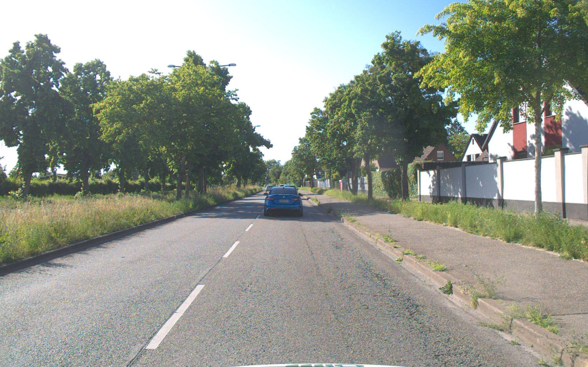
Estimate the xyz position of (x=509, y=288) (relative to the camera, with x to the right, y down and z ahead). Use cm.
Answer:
(293, 144, 687)

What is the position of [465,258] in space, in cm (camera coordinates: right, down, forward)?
(317, 141, 938)

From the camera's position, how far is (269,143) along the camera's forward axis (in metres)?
78.5

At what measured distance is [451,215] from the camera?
15.3 meters

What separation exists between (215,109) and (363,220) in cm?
1436

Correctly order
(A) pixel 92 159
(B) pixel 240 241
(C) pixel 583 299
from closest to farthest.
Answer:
(C) pixel 583 299
(B) pixel 240 241
(A) pixel 92 159

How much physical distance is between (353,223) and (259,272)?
1054 centimetres

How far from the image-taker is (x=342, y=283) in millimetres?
8009

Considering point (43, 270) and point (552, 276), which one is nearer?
point (552, 276)

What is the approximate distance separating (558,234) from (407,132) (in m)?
17.1

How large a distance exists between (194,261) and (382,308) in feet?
16.6

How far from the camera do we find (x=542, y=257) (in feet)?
29.2

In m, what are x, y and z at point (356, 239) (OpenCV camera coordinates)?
(1.72, 1.68, 14.88)

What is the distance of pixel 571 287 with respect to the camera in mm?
6581

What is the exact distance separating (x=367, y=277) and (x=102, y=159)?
5081cm

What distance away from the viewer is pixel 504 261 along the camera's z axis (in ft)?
28.8

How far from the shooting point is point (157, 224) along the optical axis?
772 inches

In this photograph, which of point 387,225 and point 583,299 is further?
point 387,225

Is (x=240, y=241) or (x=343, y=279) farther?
(x=240, y=241)

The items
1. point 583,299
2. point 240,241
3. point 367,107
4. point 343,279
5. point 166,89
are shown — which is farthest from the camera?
point 166,89

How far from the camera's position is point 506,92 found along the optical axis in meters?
10.9

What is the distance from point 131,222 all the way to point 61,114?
30.5m

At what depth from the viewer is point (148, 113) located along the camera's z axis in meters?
29.9
